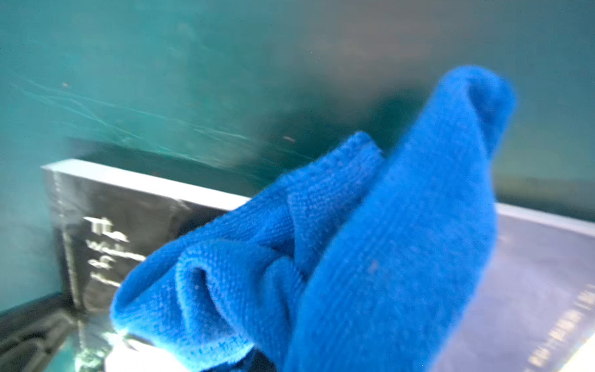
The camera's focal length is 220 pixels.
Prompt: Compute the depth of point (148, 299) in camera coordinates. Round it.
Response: I'd say 7 centimetres.

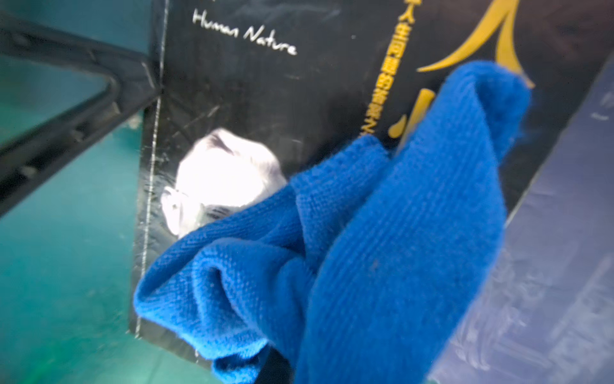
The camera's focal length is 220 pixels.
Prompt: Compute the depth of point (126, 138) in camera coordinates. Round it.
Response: I'd say 11 centimetres.

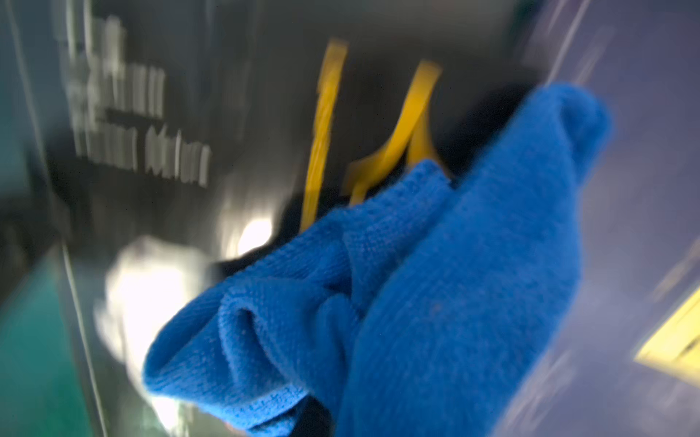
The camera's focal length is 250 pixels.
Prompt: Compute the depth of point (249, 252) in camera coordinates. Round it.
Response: I'd say 9 centimetres.

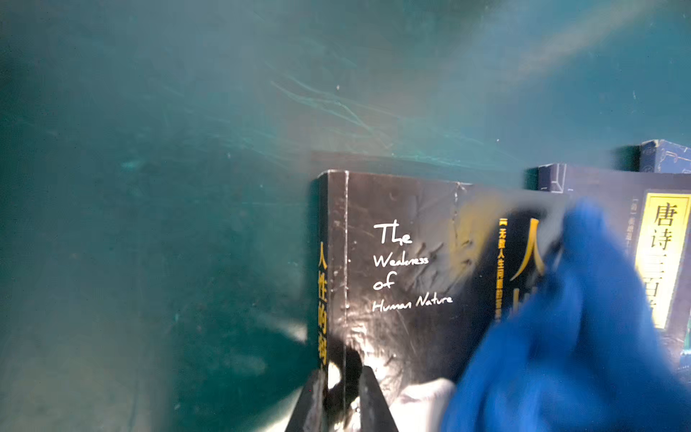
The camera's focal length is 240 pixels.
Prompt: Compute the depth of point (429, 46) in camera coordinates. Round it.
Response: I'd say 11 centimetres.

